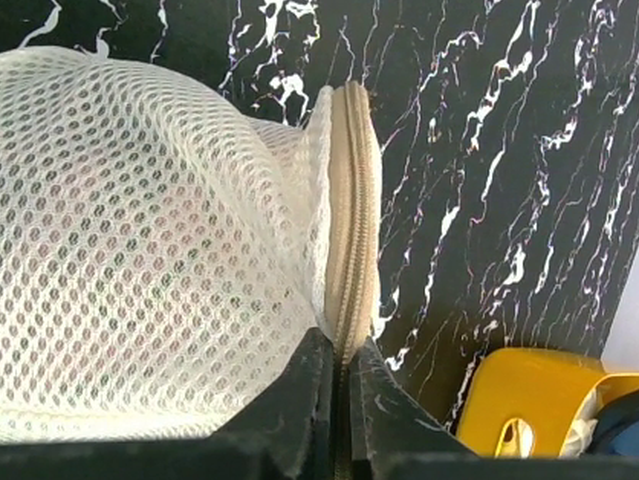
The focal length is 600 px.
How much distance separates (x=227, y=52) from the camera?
34.8 centimetres

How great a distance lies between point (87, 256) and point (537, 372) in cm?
43.3

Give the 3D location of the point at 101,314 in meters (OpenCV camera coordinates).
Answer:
(-0.070, 0.024, 0.196)

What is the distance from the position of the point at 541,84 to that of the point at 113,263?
0.469 metres

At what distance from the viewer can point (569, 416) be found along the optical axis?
46.5 cm

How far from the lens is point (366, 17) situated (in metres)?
0.405

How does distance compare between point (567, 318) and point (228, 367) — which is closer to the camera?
point (228, 367)

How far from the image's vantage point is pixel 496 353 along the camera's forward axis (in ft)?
1.845

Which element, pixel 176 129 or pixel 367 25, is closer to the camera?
pixel 176 129

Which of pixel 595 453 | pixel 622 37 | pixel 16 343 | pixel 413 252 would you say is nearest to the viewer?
pixel 16 343

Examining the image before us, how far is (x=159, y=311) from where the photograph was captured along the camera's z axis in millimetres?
196

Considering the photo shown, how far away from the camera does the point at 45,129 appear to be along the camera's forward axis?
0.201 meters

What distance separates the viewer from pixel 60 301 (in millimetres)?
193

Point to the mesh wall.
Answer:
[94,277]

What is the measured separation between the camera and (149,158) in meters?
0.204

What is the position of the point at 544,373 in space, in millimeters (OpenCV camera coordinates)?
(199, 118, 510)

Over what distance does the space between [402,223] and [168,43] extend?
0.221 meters

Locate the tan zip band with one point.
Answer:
[352,214]
